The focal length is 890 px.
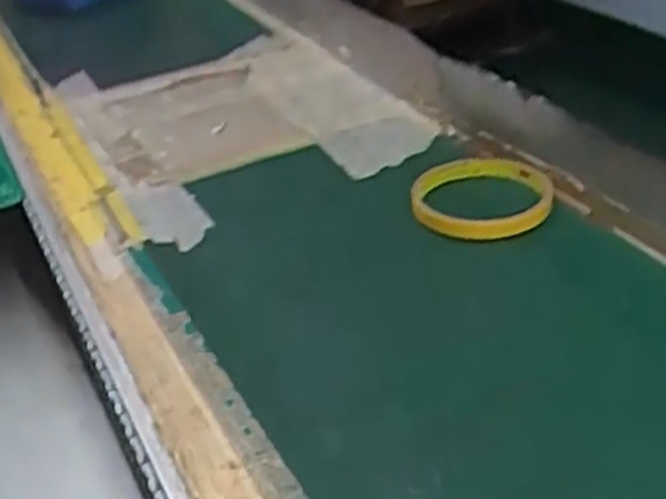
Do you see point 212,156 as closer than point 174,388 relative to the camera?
No

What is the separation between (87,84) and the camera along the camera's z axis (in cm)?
84.5

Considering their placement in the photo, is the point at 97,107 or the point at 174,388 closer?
the point at 174,388

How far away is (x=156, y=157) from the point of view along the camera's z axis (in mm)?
671

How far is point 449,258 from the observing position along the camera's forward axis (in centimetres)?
60.9

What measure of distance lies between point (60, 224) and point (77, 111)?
24.0 cm

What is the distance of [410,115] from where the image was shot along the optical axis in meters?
0.66

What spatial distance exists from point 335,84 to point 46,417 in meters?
0.36

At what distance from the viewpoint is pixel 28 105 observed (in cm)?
80.9

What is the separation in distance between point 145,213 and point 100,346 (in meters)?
0.14

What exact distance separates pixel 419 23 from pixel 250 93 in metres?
1.89

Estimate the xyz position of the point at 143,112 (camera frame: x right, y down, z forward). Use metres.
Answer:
(-0.162, -0.117, 0.772)

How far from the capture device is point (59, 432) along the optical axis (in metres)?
0.62

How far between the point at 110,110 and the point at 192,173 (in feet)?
0.65

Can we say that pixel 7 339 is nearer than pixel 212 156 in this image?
No

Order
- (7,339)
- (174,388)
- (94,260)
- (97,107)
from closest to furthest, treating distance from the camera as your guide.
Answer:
(174,388), (94,260), (7,339), (97,107)

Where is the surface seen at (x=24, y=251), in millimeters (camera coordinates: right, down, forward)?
(-259, 2, 759)

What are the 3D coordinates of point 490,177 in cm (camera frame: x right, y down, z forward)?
(10.0, -4.6, 56.7)

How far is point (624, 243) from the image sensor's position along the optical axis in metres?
0.49

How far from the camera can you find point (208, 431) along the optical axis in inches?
15.76

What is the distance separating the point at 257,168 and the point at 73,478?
245mm

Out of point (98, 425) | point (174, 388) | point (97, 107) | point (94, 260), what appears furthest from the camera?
point (97, 107)

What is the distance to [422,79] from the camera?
2.101 ft
